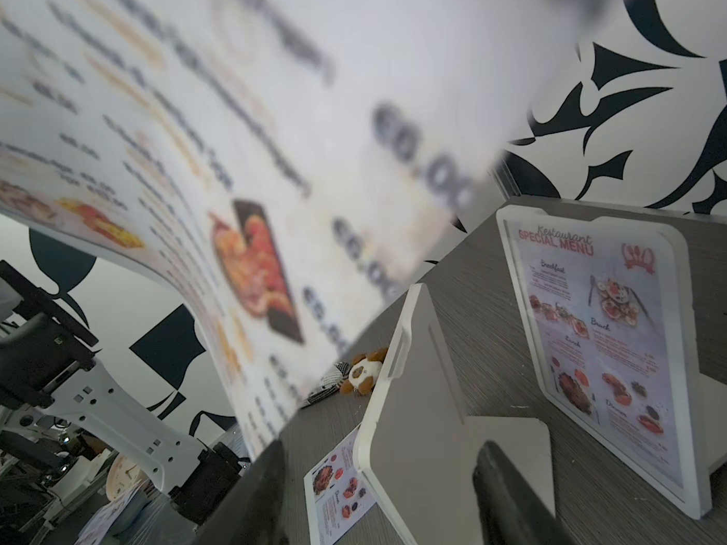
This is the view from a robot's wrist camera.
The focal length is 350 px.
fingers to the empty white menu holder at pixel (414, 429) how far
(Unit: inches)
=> approximately 7.7 in
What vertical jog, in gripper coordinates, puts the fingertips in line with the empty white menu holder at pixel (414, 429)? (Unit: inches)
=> down by 5.8 in
